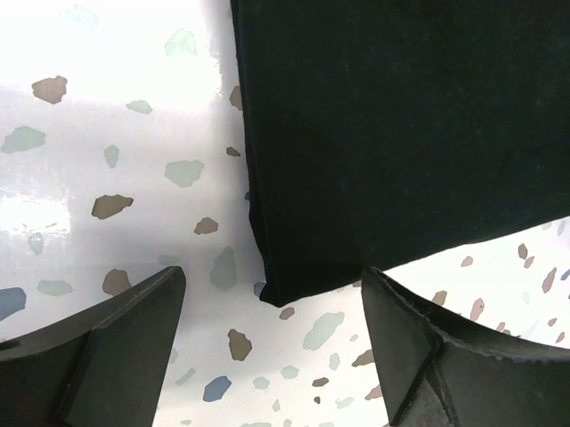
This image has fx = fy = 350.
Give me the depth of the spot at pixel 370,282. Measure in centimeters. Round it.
13 centimeters or so.
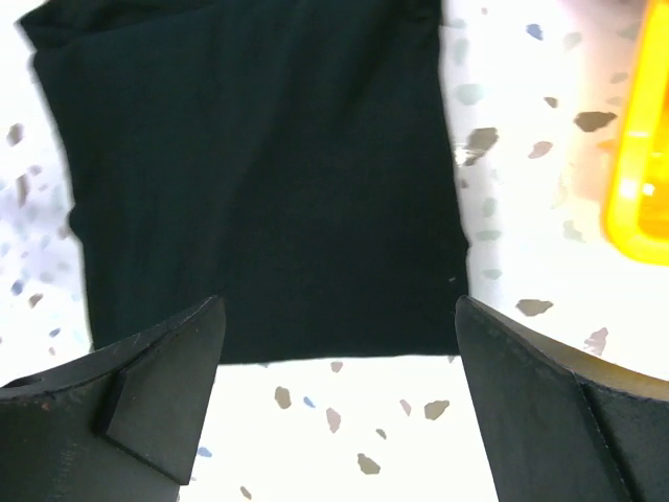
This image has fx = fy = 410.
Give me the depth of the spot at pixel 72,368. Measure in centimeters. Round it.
8 centimeters or so.
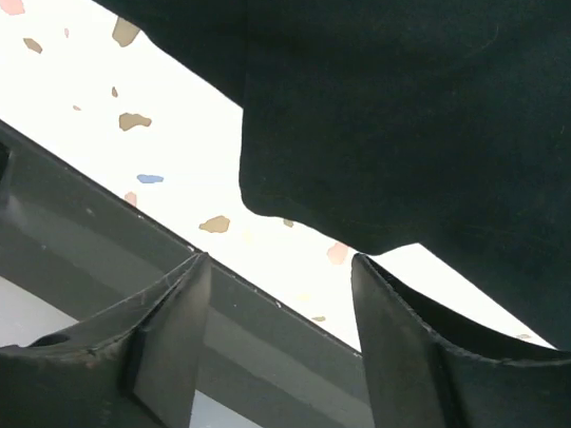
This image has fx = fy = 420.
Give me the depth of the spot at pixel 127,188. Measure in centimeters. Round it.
24 centimeters or so.
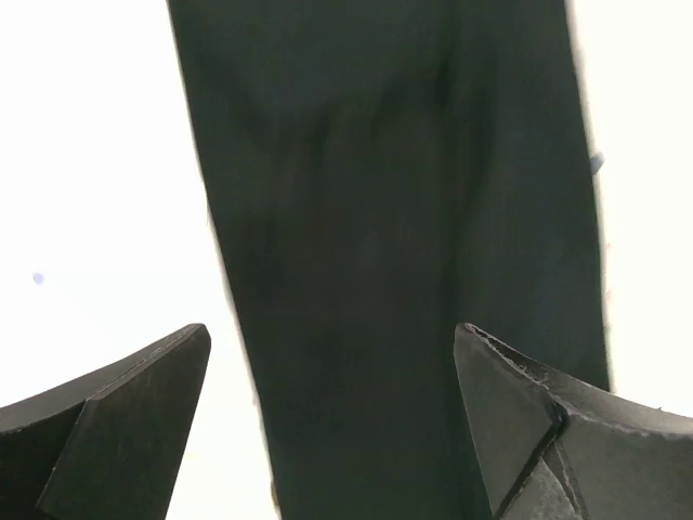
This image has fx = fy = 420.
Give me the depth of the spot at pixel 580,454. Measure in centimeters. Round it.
7 centimeters or so.
